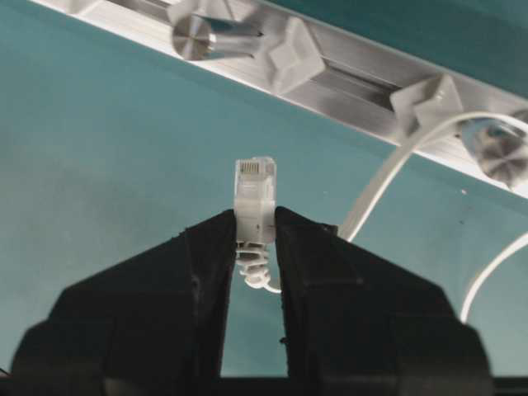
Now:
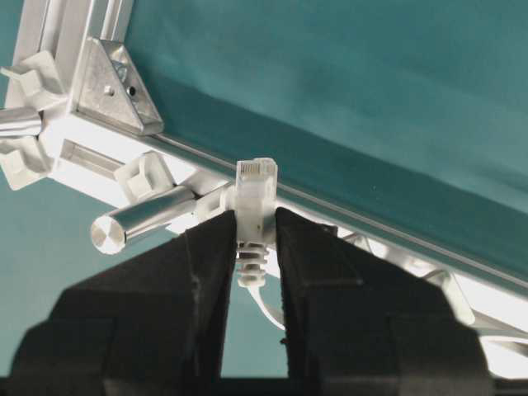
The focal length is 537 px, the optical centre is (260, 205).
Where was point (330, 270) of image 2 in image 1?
on the gripper
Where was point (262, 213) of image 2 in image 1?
moved
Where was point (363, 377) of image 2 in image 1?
on the gripper
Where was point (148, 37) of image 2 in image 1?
out of view
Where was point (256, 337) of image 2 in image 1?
[139, 138]
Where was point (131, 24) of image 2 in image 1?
out of view
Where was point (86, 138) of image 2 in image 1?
out of view
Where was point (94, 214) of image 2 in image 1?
out of view
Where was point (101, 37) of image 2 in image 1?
out of view
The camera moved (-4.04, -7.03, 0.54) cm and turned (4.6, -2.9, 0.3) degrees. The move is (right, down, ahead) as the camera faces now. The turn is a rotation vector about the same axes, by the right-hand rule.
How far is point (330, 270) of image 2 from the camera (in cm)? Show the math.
In image 1: it moves with the camera, so can't triangulate
Depth by eye: about 9.6 cm
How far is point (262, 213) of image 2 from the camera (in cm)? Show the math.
In image 1: it moved, so can't triangulate
Depth by eye: about 15.7 cm
